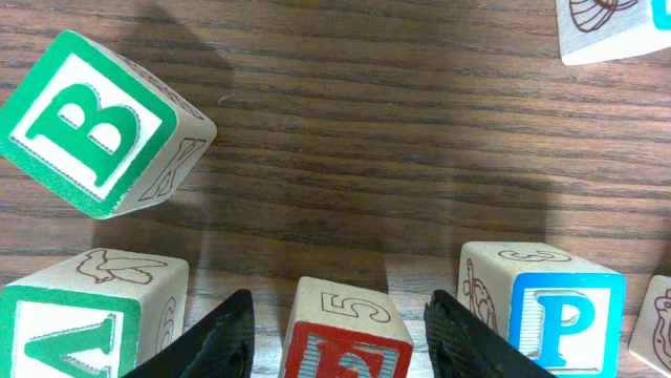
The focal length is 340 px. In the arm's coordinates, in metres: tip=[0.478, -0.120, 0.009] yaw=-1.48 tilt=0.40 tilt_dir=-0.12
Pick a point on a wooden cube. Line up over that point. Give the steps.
Wooden cube: at (348, 340)
Going straight down, the gripper lands at: (334, 310)
Error right in the picture ≈ 0.002 m
Error up in the picture ≈ -0.001 m
Picture right, in the arm's axes = (cos(yaw), sin(yaw)) = (cos(-1.48), sin(-1.48)) = (0.091, -0.996)
Picture up, in the arm's axes = (-sin(yaw), cos(yaw)) = (0.996, 0.091)
Move = error right × picture right + error up × picture up = 0.002 × (0.091, -0.996) + (-0.001) × (0.996, 0.091) = (-0.001, -0.002) m
Goal = tip + move = (0.478, -0.120) + (-0.001, -0.002) = (0.477, -0.122) m
Distance to move = √((-0.001)² + (-0.002)²) = 0.002 m
Already lined up (within 0.02 m)? 0.002 < 0.02, so yes
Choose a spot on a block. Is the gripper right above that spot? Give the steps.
Block: at (106, 135)
Going straight down, the gripper lands at: (334, 310)
Error right in the picture ≈ -0.051 m
Error up in the picture ≈ 0.046 m
Picture right, in the arm's axes = (cos(yaw), sin(yaw)) = (cos(-1.48), sin(-1.48)) = (0.091, -0.996)
Picture up, in the arm's axes = (-sin(yaw), cos(yaw)) = (0.996, 0.091)
Move = error right × picture right + error up × picture up = -0.051 × (0.091, -0.996) + 0.046 × (0.996, 0.091) = (0.041, 0.055) m
Goal = tip + move = (0.478, -0.120) + (0.041, 0.055) = (0.519, -0.065) m
Distance to move = √(0.041² + 0.055²) = 0.069 m
Lined up (within 0.02 m)? 0.069 ≥ 0.02, so no
